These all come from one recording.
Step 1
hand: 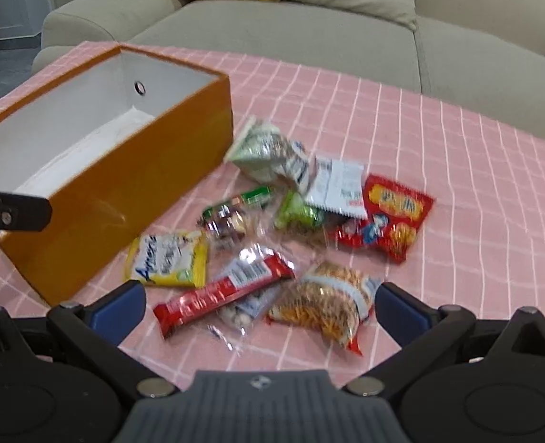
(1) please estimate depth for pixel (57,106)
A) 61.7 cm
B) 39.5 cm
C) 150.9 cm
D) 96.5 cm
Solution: B)
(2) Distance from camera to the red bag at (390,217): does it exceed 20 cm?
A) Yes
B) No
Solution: A)
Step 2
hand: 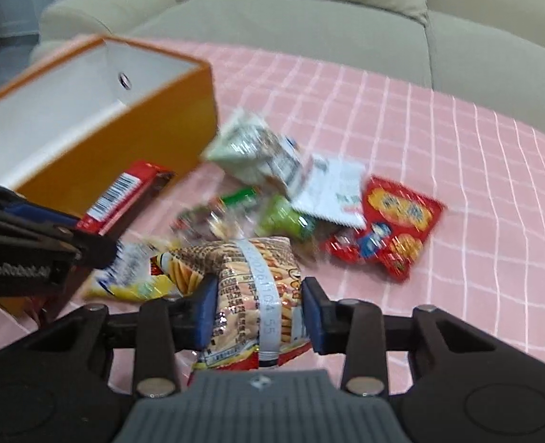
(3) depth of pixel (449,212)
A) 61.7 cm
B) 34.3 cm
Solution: B)
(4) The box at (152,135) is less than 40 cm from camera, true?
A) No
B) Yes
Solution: B)
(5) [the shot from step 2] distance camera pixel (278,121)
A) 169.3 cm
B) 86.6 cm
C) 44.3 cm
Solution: C)
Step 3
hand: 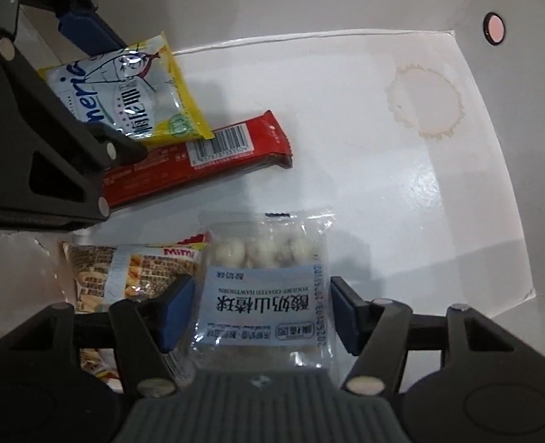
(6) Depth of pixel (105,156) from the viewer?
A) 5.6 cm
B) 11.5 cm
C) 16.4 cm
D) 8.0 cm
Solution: B)
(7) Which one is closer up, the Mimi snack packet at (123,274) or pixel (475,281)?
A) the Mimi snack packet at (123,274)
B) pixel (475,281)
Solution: A)
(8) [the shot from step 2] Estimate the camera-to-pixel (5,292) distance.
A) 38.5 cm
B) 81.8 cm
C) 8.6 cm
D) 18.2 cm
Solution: C)
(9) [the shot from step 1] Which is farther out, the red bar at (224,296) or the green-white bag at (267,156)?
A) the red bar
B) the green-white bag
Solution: B)
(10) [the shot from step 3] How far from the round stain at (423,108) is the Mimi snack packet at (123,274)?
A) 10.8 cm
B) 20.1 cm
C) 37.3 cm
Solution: B)
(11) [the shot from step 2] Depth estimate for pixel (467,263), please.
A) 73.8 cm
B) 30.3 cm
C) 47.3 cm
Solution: B)
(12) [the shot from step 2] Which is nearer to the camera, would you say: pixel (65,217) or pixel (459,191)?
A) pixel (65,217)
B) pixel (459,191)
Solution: A)
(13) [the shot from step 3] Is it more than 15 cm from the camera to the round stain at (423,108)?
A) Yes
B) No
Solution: A)
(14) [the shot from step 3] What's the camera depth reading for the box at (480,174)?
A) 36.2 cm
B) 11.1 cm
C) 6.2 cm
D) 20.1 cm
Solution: D)
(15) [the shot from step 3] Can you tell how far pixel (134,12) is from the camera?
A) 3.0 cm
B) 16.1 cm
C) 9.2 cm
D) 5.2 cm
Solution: B)
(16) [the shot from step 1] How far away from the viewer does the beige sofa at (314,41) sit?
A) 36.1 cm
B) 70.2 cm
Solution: B)
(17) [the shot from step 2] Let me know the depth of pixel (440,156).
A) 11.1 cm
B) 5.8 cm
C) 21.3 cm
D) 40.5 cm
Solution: D)
